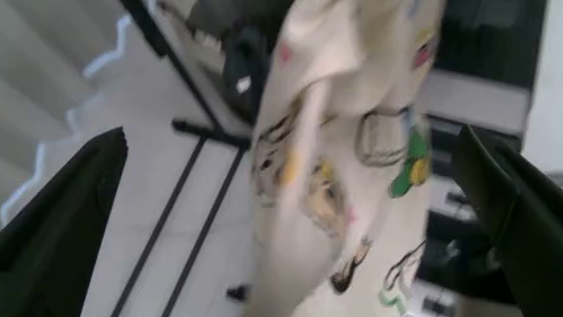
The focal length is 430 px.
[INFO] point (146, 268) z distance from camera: 120 centimeters.
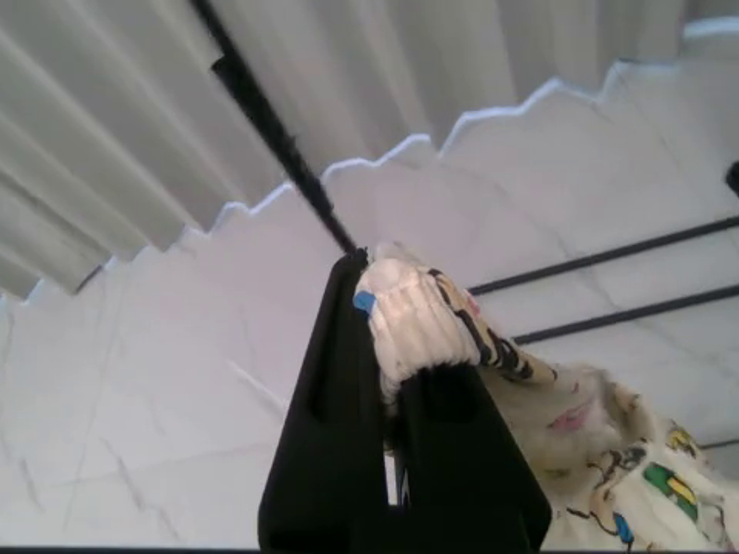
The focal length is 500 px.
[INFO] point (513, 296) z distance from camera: 111 centimeters.
